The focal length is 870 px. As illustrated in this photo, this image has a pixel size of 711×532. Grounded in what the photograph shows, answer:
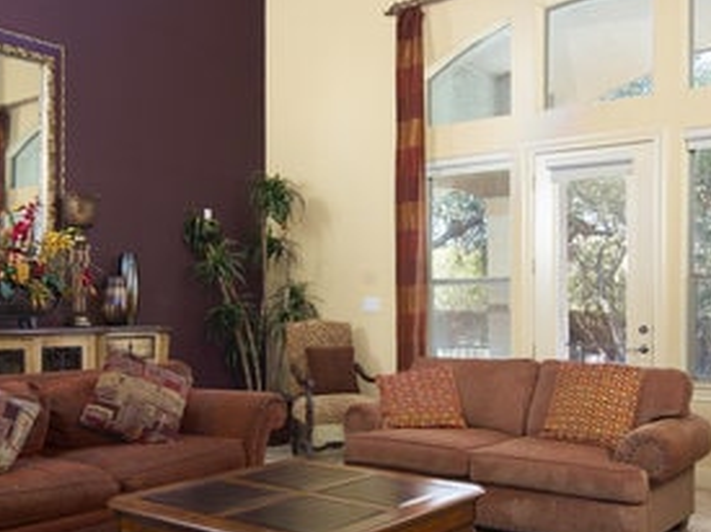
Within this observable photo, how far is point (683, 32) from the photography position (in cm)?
541

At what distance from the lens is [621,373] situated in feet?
14.5

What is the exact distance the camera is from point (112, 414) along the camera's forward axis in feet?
14.1

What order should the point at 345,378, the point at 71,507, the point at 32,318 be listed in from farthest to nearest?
the point at 345,378 → the point at 32,318 → the point at 71,507

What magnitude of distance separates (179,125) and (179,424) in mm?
3114

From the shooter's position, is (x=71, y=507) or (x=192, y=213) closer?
(x=71, y=507)

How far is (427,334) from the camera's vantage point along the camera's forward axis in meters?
6.65

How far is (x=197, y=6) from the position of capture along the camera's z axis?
7.13 m

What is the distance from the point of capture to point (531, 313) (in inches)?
242

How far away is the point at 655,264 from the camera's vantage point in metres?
5.56

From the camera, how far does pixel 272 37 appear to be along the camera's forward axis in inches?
303

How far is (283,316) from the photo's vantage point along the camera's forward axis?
735 cm

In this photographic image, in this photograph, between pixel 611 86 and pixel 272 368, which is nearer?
pixel 611 86

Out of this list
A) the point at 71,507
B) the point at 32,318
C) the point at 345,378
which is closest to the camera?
the point at 71,507

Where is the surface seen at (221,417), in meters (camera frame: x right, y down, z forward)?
(-0.69, 0.78, 4.58)

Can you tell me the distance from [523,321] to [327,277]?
6.17ft

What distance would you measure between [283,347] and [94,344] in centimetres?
201

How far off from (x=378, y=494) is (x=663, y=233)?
3128 millimetres

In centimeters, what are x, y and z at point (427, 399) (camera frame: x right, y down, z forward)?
(41, 74, 487)

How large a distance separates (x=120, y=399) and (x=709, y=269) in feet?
11.8

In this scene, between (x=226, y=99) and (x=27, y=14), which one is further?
(x=226, y=99)

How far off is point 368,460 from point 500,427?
2.50 feet

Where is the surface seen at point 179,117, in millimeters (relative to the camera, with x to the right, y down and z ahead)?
(-1390, -1185, 6974)
